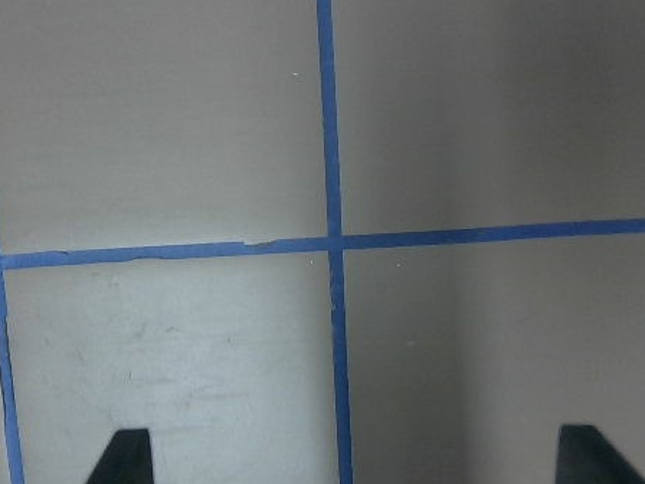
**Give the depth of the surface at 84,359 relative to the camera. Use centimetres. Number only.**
46.8

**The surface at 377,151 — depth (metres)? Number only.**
0.462

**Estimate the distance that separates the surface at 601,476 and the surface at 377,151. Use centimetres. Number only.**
35.6

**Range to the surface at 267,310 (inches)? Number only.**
18.5

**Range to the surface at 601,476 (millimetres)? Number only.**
121

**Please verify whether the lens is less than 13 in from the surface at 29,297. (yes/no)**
no

